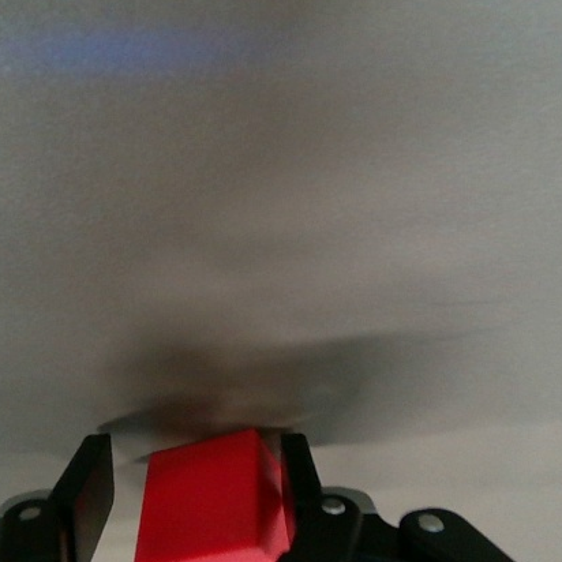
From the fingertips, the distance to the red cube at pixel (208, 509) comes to 31 mm.
